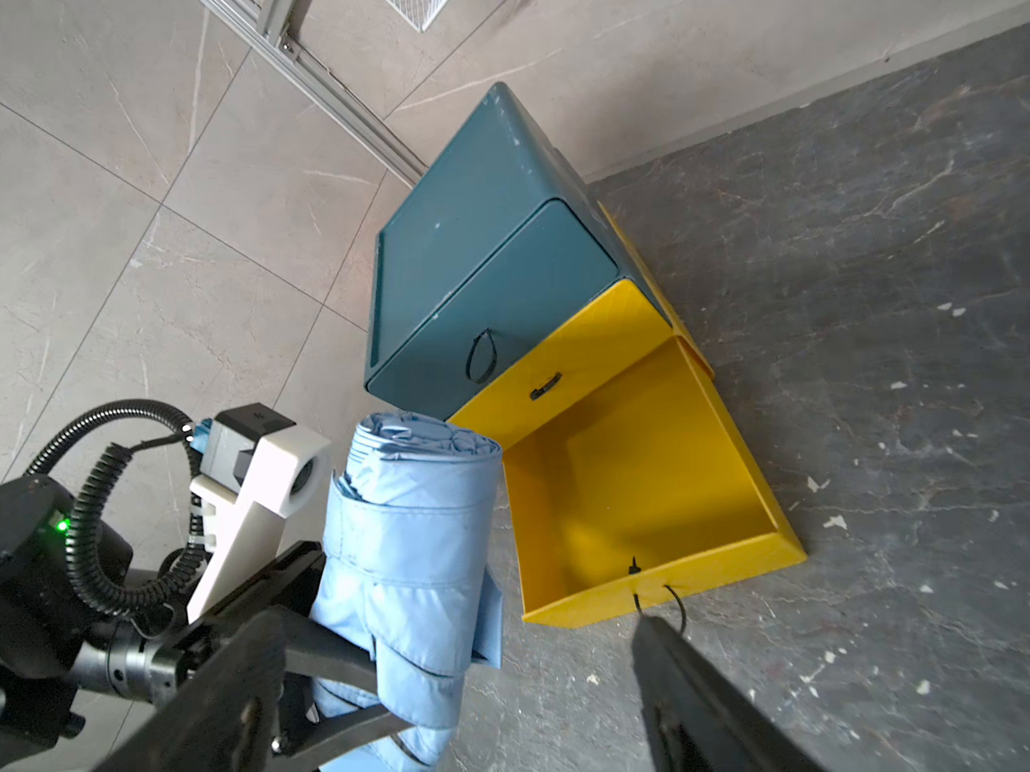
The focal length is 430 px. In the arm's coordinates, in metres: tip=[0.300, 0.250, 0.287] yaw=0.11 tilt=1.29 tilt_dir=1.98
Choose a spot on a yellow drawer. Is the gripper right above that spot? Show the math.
Yellow drawer: pixel (617, 328)
Going straight down, the gripper lands at: (816, 728)
Offset right in the image ≈ 0.002 m
Offset up in the image ≈ 0.206 m
Image right, in the arm's axes = (cos(yaw), sin(yaw)) = (cos(0.11), sin(0.11)) = (0.994, 0.110)
Image up, in the arm's axes = (-sin(yaw), cos(yaw)) = (-0.110, 0.994)
Move = offset right × image right + offset up × image up = 0.002 × (0.994, 0.110) + 0.206 × (-0.110, 0.994) = (-0.021, 0.205) m
Goal = tip + move = (0.300, 0.250) + (-0.021, 0.205) = (0.279, 0.455) m
Distance to move = √((-0.021)² + 0.205²) = 0.206 m
Lined up (within 0.02 m)? 0.206 ≥ 0.02, so no
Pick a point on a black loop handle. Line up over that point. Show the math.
Black loop handle: pixel (476, 339)
Going straight down, the gripper lands at: (816, 728)
Offset right in the image ≈ -0.070 m
Offset up in the image ≈ 0.196 m
Image right, in the arm's axes = (cos(yaw), sin(yaw)) = (cos(0.11), sin(0.11)) = (0.994, 0.110)
Image up, in the arm's axes = (-sin(yaw), cos(yaw)) = (-0.110, 0.994)
Move = offset right × image right + offset up × image up = -0.070 × (0.994, 0.110) + 0.196 × (-0.110, 0.994) = (-0.091, 0.187) m
Goal = tip + move = (0.300, 0.250) + (-0.091, 0.187) = (0.209, 0.437) m
Distance to move = √((-0.091)² + 0.187²) = 0.208 m
Lined up before moving (within 0.02 m)? 0.208 ≥ 0.02, so no
